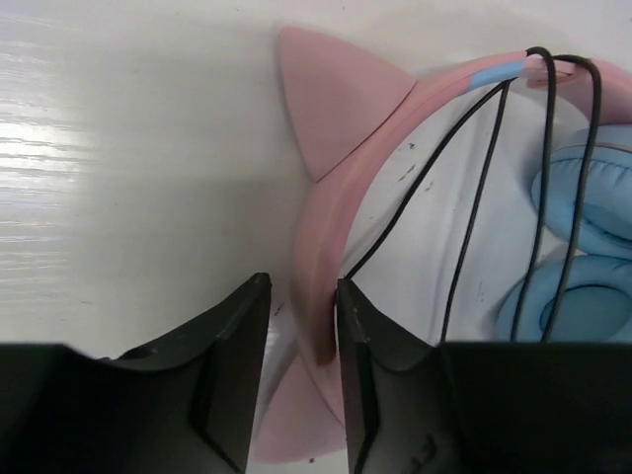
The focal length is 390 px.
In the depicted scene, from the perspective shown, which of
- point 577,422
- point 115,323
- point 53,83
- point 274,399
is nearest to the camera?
point 577,422

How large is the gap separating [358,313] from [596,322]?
0.507ft

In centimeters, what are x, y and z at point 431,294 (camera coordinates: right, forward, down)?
(5.7, 19.1, 2.7)

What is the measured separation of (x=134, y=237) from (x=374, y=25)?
0.375 ft

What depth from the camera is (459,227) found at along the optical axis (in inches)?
7.39

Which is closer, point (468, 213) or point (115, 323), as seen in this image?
point (115, 323)

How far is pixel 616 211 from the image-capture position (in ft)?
0.544

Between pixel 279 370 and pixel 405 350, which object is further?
pixel 279 370

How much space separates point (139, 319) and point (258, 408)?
0.210 feet

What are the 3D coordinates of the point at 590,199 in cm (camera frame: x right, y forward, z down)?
(12.2, 17.1, -1.8)

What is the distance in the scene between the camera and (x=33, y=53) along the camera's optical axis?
10.4 cm

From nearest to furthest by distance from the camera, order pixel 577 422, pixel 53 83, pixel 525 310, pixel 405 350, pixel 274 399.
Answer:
pixel 577 422, pixel 405 350, pixel 53 83, pixel 274 399, pixel 525 310

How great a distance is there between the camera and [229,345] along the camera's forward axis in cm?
8.3

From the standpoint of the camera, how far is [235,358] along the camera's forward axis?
88 mm

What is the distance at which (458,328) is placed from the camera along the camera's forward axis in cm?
20.6

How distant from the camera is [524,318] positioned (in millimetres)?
210

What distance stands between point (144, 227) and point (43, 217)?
2.8 cm

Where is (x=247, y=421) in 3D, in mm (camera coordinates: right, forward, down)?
(-19, 108, 50)

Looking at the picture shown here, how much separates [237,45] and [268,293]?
83 millimetres

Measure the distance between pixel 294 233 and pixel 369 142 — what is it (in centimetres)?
5.0

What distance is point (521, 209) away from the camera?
0.204 metres

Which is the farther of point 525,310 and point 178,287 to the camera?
point 525,310

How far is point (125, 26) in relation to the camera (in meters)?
0.111
